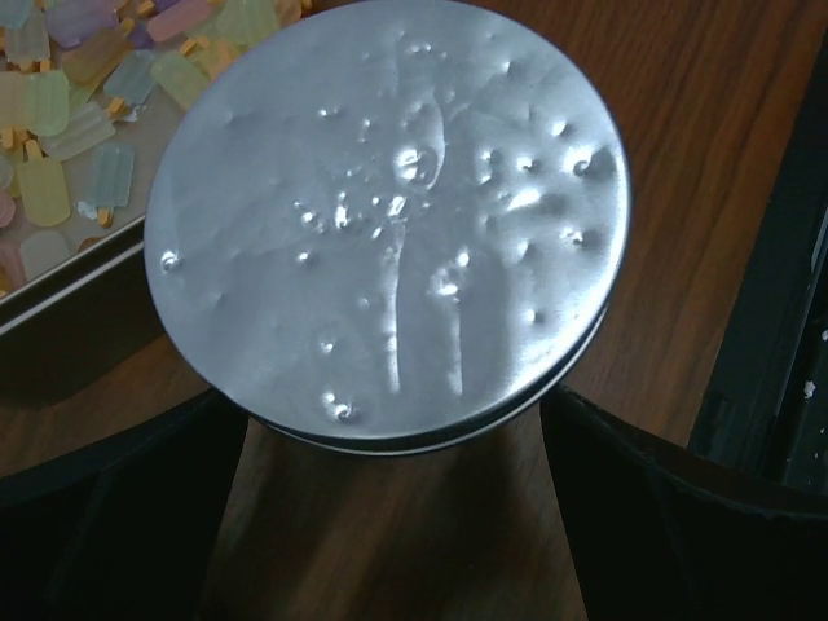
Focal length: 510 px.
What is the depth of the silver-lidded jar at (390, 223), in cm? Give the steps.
Actual size ≈ 8.2 cm
Opposite edges: (167, 149), (608, 297)
Apparent size = √((608 - 167)² + (297 - 149)²) = 465 px
Depth = focal length × actual size / apparent size = 510 × 8.2 / 465 = 9.0 cm
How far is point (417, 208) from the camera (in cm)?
8.3
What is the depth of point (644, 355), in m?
0.189
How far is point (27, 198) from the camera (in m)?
0.188
